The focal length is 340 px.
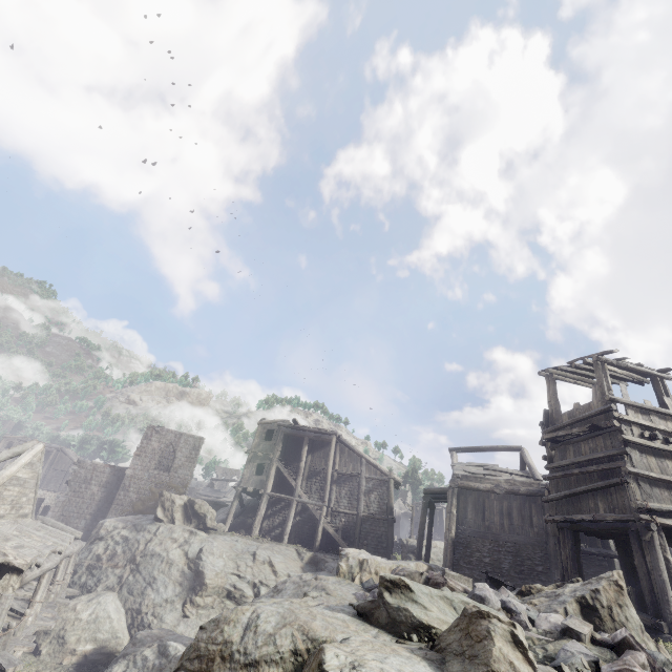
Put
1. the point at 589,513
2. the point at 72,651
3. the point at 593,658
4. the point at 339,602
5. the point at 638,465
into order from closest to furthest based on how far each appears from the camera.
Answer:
the point at 593,658
the point at 339,602
the point at 638,465
the point at 589,513
the point at 72,651

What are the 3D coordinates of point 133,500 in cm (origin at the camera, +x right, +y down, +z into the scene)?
(-1978, 1608, 3288)

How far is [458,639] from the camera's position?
3.85 meters

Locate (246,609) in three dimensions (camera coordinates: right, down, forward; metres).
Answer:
(-1.31, 3.99, 4.91)

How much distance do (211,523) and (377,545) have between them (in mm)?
12433

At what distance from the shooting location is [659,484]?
1041 cm

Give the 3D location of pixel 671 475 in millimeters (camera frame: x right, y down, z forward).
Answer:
(10655, 4419, 10672)

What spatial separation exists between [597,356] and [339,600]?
12.3m

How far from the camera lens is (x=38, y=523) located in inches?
646

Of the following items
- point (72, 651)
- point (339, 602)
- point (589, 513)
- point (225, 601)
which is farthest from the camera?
point (225, 601)

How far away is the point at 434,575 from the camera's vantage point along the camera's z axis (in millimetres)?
7117

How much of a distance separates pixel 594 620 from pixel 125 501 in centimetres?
3779

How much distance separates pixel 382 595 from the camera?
5.26 m

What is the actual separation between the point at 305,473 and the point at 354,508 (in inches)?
196

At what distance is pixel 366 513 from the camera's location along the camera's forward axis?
26.8m

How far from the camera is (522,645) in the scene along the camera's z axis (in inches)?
136

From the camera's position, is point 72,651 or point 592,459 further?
point 72,651

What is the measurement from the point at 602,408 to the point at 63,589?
87.2 feet

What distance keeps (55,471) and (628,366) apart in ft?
227

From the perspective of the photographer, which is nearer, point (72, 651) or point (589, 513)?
point (589, 513)

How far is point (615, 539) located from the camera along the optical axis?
40.4ft

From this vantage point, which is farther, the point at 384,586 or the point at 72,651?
the point at 72,651

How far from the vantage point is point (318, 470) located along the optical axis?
2894 cm
